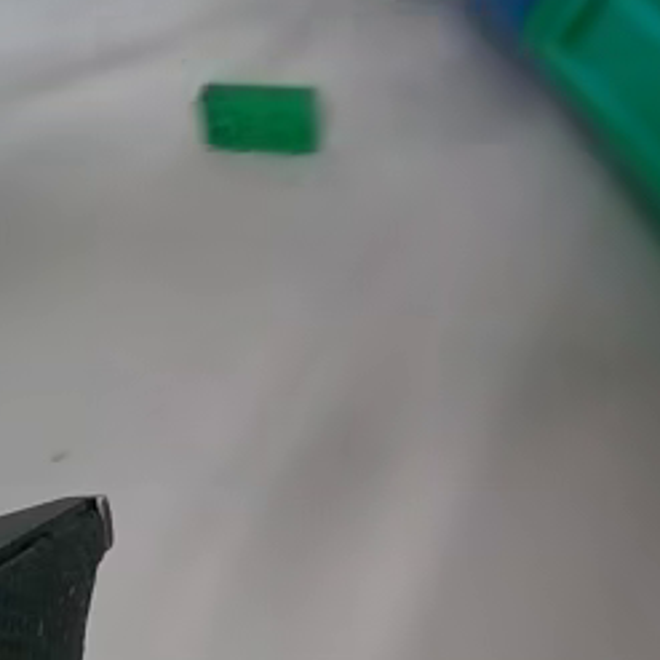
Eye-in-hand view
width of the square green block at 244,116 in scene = 17 millimeters
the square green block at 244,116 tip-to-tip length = 32 millimeters
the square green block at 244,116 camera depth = 284 millimeters
